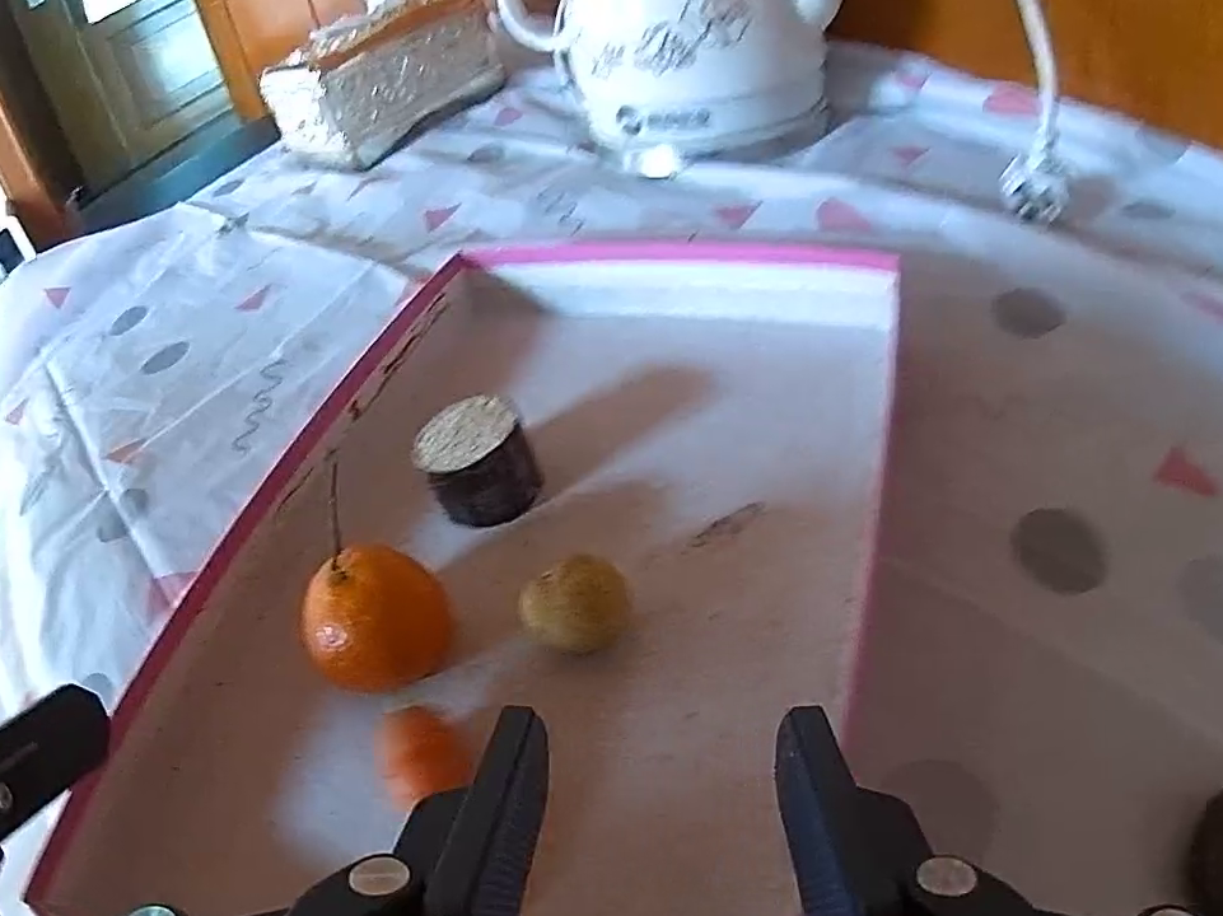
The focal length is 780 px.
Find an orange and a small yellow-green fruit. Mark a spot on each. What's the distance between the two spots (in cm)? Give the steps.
Orange: pixel (376, 618), depth: about 18.8 cm
Small yellow-green fruit: pixel (573, 606), depth: about 19.3 cm
Difference across the image: about 5.0 cm
Depth difference = 19.3 - 18.8 = 0.5 cm
Total distance = sqrt(difference across the image^2 + depth difference^2) = sqrt(5.0^2 + 0.5^2) = 5.0 cm
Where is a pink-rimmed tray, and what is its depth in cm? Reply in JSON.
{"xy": [678, 262], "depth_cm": 29.2}
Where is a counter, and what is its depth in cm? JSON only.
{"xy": [1124, 345], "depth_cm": 25.6}
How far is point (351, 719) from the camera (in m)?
0.20
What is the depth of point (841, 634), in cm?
19.8
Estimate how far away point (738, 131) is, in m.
0.39
